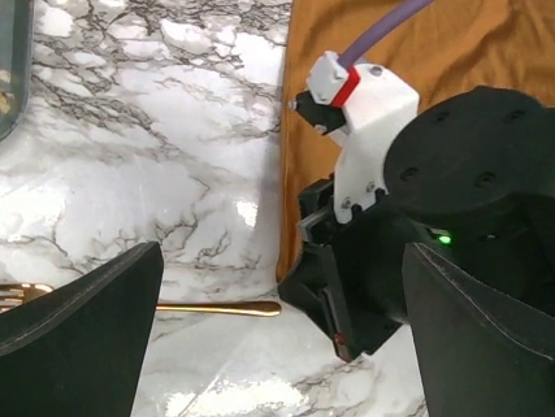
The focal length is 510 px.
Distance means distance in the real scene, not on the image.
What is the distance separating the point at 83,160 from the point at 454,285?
0.977ft

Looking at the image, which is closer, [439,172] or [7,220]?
[439,172]

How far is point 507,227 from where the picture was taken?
0.500ft

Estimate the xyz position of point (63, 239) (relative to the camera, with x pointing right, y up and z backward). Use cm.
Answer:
(-13.9, -2.0, -33.8)

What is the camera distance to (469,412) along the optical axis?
93 mm

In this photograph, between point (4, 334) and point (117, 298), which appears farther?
point (117, 298)

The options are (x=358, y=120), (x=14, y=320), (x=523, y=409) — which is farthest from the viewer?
(x=358, y=120)

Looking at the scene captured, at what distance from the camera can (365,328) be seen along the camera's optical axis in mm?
274

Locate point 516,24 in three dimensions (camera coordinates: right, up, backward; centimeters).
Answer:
(26.9, 20.8, -55.1)

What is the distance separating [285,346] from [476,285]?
30.3 centimetres

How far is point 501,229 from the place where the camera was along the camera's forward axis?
0.153m

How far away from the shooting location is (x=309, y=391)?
399 mm

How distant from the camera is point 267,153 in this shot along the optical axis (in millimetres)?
406

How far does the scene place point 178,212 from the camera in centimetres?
37.2

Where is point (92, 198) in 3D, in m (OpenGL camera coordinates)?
(-0.124, 0.007, -0.349)

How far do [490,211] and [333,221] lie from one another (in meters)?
0.113

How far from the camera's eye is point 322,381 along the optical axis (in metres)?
0.405

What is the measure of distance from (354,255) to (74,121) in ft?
0.706

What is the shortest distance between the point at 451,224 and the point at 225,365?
0.262 metres

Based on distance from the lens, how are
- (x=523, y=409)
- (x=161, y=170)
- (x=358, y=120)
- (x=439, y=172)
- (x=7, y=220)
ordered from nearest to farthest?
(x=523, y=409) → (x=439, y=172) → (x=358, y=120) → (x=7, y=220) → (x=161, y=170)

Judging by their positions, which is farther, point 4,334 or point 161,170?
point 161,170

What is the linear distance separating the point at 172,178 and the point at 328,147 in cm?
13.4

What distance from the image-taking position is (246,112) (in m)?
0.402
